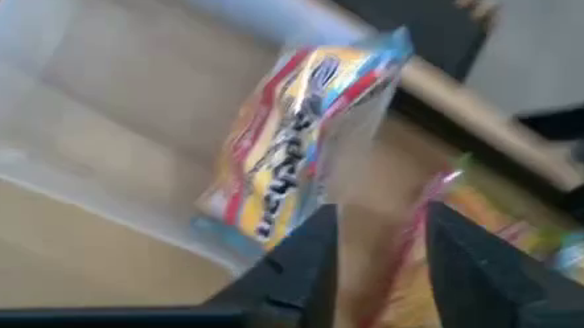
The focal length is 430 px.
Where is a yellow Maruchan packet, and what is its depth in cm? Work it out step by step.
Position in the image: (328, 86)
Edges: (236, 229), (355, 44)
Span in pixels = sqrt((355 - 236)^2 + (229 - 44)^2) = 220 px
True span: about 10.5 cm
Distance from the camera = focal length * true span / span in pixels = 430 * 10.5 / 220 = 20.5 cm
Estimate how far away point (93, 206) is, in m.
0.258
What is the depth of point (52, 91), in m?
0.254
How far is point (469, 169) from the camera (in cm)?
33.0
